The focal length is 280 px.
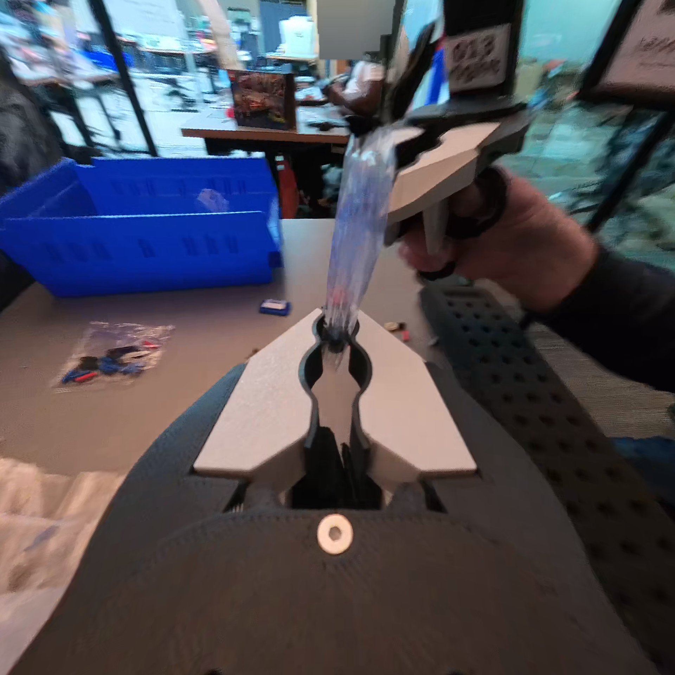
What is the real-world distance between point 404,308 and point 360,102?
6.006 feet

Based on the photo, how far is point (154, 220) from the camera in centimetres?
29.5

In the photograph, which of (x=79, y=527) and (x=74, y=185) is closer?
(x=79, y=527)

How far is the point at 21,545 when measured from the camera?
0.590ft

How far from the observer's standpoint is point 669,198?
2.532 meters

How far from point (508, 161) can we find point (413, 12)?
80.00 inches

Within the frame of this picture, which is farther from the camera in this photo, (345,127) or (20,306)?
(345,127)

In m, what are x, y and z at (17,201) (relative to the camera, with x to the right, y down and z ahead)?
(-0.365, -0.154, 0.322)

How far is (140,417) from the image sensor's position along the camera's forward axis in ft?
0.808

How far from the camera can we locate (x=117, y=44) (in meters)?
0.940

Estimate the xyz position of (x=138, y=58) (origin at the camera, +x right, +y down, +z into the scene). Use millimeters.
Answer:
(-2854, -4010, 4065)

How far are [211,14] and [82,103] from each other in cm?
249.6

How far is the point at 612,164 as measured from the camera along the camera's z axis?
230.0 cm

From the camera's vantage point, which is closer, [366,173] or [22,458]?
[366,173]

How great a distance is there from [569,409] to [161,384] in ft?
1.214

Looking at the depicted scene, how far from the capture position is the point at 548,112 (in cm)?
337.4

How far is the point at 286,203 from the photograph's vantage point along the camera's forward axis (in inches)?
70.68

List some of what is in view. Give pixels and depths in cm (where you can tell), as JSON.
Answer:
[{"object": "grey table", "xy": [151, 411], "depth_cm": 25.1}, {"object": "clear plastic bag", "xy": [350, 237]}, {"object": "blue bin", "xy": [146, 237], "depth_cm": 30.8}]
